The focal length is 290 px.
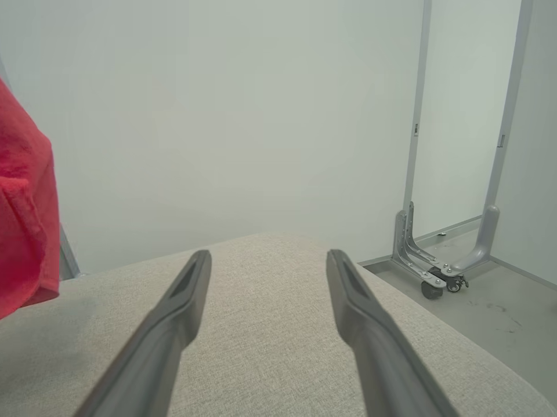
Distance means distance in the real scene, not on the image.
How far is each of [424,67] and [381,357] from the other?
38.79 inches

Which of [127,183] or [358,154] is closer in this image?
[127,183]

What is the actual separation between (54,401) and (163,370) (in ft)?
0.818

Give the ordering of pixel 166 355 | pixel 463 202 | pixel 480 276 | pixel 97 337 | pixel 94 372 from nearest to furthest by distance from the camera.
pixel 166 355 < pixel 94 372 < pixel 97 337 < pixel 480 276 < pixel 463 202

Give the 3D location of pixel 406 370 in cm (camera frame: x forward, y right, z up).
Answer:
(6.1, 2.8, -3.6)

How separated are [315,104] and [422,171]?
463 mm

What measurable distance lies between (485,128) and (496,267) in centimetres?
49.5

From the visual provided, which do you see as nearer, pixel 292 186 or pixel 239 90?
pixel 239 90

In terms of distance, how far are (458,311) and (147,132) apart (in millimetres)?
977

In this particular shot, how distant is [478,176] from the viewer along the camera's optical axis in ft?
3.714

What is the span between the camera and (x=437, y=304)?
2.855ft

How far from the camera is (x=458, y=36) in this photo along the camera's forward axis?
2.864ft

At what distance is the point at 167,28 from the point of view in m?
0.614

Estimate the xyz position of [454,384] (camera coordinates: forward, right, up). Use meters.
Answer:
(0.229, 0.146, -0.146)

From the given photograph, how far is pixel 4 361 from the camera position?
0.816ft

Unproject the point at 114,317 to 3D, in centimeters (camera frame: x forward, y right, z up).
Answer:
(31.0, -19.0, -12.6)

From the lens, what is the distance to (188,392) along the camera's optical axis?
0.220 metres

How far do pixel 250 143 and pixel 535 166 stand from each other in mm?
729

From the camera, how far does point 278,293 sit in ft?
1.145

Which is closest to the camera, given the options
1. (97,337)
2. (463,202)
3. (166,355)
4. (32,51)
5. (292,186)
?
(166,355)

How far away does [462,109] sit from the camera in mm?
970

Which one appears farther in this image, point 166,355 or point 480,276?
point 480,276

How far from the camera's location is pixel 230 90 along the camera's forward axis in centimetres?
69.3
